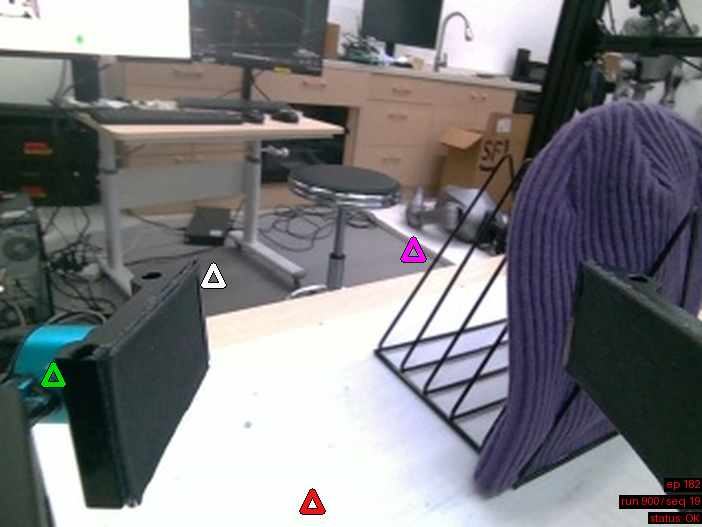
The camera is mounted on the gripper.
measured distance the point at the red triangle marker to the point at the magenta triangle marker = 92.4 inches
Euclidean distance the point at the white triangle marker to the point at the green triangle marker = 78.7 inches
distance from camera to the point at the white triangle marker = 78.7 inches
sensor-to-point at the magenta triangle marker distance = 101.7 inches
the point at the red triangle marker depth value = 10.9 inches
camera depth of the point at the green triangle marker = 2.9 inches
